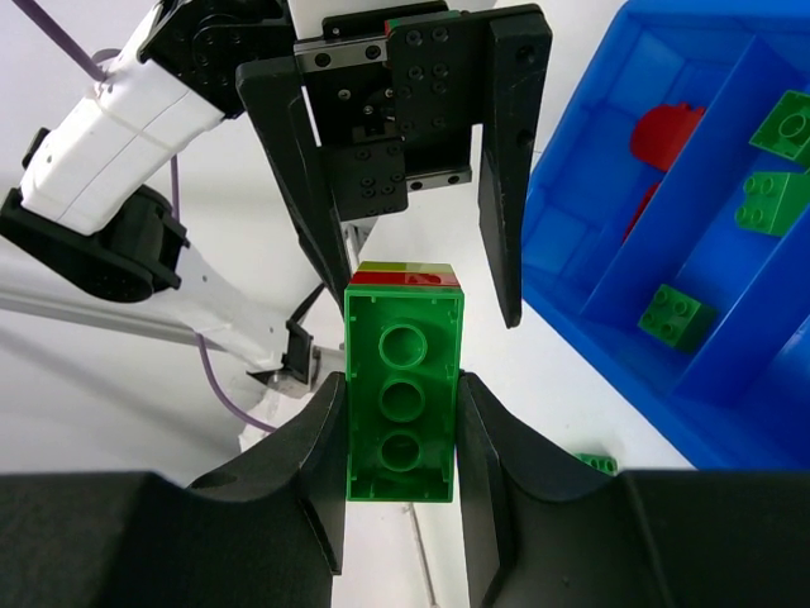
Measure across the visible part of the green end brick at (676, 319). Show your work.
Actual span ≈ 3.0 cm
Edge pixels: (665, 342), (688, 296)
Apparent span = √((688 − 665)² + (342 − 296)²) = 51 px
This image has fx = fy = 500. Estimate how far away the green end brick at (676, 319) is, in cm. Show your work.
Depth = focal length × actual span ÷ apparent span = 500 × 3.0 ÷ 51 = 29.4 cm
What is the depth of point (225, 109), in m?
0.286
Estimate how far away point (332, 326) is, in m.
0.866
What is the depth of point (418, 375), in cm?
13.3
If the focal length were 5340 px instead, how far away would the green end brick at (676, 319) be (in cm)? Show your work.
Depth = focal length × actual span ÷ apparent span = 5340 × 3.0 ÷ 51 = 314.1 cm
